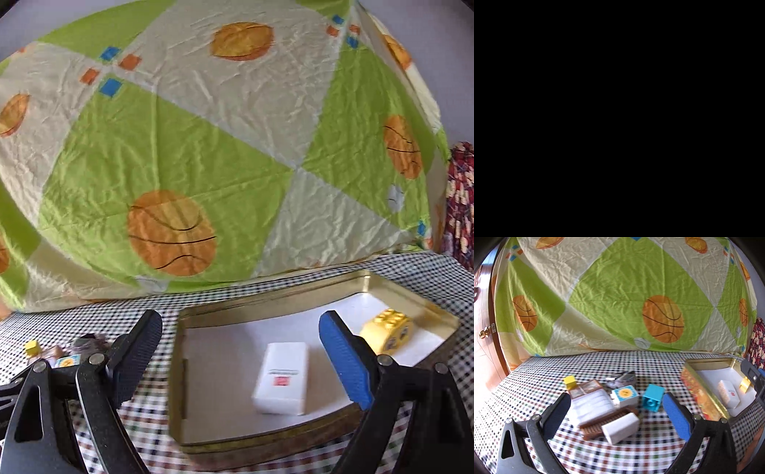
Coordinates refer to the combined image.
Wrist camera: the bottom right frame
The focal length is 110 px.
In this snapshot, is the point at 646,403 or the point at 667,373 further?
the point at 667,373

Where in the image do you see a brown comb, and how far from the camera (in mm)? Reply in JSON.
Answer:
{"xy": [601, 423], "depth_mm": 154}

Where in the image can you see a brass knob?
(485, 332)

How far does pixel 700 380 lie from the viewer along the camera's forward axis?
0.17 meters

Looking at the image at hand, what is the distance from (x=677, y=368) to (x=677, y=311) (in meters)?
0.18

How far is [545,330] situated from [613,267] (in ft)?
1.04

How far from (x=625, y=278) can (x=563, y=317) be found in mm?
240

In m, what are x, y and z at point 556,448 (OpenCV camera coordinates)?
(-0.093, 0.135, 0.114)

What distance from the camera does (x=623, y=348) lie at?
406 mm

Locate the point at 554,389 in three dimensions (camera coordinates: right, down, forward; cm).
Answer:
(-15.1, 6.8, 23.9)

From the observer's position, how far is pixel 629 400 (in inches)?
7.01

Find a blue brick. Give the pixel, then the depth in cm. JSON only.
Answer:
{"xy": [652, 398], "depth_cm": 17.3}

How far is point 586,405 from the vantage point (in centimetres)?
17.7

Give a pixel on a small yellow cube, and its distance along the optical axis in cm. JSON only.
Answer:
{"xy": [570, 381], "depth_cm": 22.4}

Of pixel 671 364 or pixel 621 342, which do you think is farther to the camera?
pixel 621 342

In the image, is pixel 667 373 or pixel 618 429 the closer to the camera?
pixel 618 429

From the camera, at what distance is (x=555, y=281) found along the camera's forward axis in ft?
0.84

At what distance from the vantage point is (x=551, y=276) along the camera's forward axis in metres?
0.24

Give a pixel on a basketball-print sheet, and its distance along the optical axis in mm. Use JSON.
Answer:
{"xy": [619, 300], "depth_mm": 293}

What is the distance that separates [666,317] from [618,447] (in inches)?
14.13

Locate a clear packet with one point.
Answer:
[590, 405]

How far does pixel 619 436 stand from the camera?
123 mm

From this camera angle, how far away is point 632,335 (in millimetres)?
360
